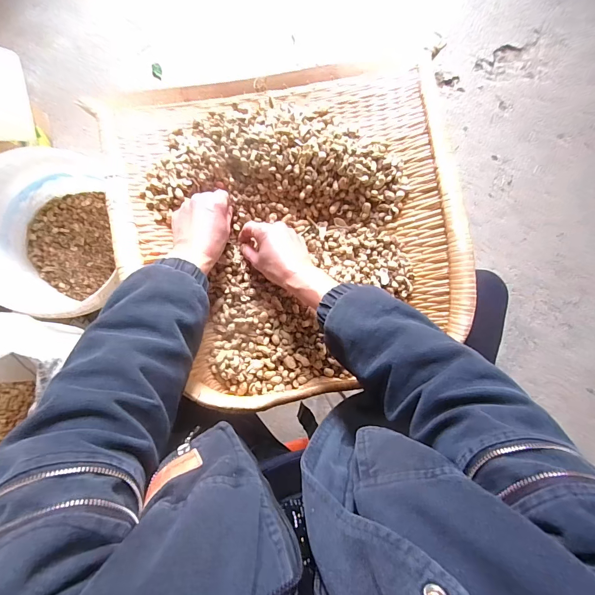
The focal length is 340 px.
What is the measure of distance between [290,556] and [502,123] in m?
1.25

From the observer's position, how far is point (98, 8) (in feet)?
3.22

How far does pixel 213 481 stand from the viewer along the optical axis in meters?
0.28

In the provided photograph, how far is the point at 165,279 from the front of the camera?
0.37 m

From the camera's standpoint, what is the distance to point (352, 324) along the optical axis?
1.219ft

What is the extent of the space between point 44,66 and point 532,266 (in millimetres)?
1538

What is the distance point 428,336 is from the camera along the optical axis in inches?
13.21

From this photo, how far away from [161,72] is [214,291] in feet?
2.67

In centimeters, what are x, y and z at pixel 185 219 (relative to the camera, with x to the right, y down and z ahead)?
(-15.1, -10.6, 46.5)

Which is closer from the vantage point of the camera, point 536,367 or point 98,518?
point 98,518

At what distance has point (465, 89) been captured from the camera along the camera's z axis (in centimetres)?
103.8

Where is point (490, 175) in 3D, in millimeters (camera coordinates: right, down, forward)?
(589, -374, 1047)

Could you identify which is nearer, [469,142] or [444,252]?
[444,252]

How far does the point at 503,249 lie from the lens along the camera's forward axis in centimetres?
105.9

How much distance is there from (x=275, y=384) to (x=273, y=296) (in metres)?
0.13

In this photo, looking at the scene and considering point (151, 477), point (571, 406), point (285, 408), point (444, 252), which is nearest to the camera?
point (151, 477)

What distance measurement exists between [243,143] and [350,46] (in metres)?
0.71

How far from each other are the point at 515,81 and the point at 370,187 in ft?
2.94

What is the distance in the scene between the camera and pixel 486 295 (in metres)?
0.56

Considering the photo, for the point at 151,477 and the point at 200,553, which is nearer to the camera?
the point at 200,553

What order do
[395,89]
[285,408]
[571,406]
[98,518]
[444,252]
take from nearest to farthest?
[98,518]
[444,252]
[395,89]
[285,408]
[571,406]

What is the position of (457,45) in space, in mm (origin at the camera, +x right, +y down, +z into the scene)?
(480, -755, 1027)

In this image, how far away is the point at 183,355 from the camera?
0.36 metres
